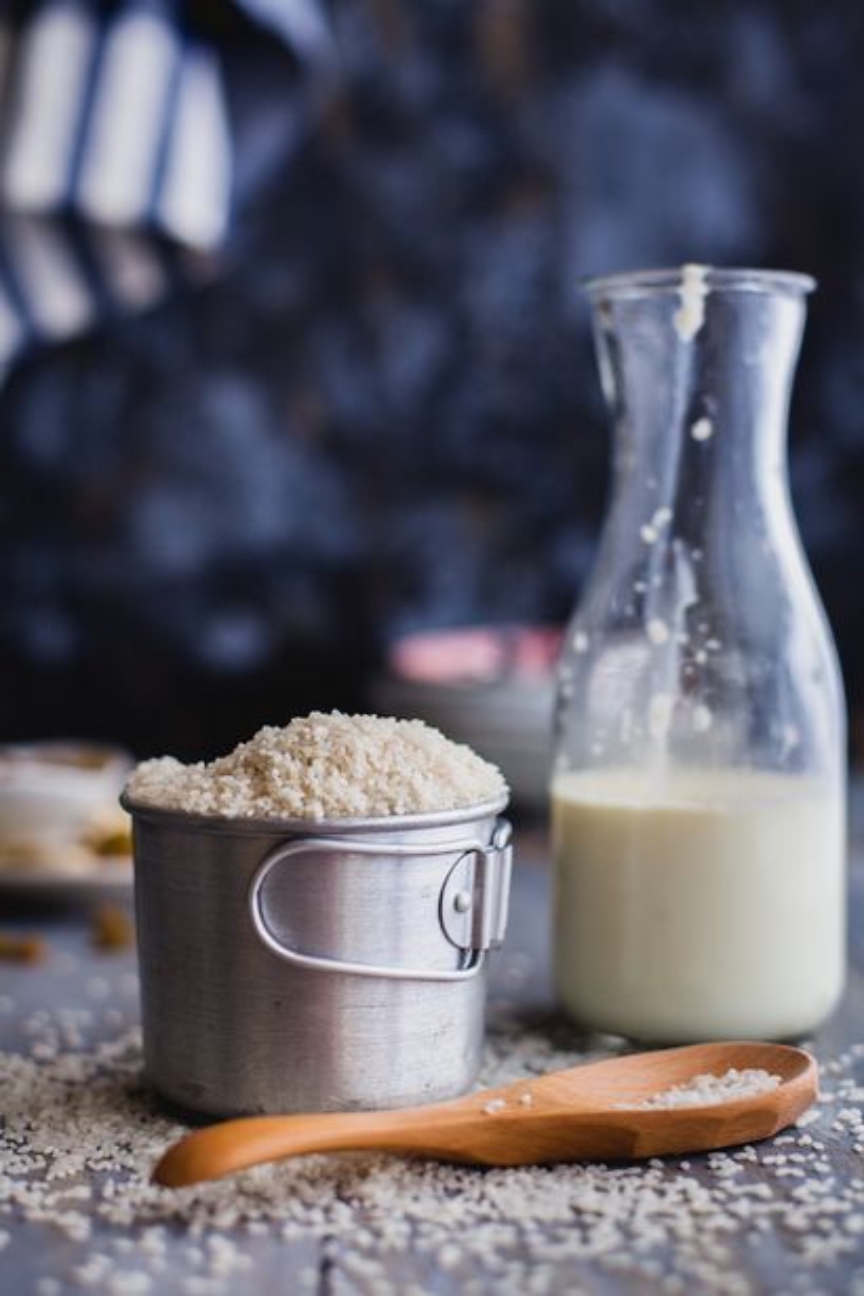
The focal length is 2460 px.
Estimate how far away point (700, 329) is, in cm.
66.3
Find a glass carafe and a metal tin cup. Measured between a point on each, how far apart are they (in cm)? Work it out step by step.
Glass carafe: at (698, 690), depth ≈ 66.9 cm
Metal tin cup: at (317, 957), depth ≈ 56.9 cm
Offset across the image ≈ 11.6 cm
Depth offset = 66.9 − 56.9 = 10.0 cm
Distance = √(offset across the image² + depth offset²) = √(11.6² + 10.0²) = 15.3 cm
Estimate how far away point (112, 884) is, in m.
0.842
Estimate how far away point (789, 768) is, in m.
0.672
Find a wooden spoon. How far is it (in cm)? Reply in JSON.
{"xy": [527, 1120], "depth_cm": 55.9}
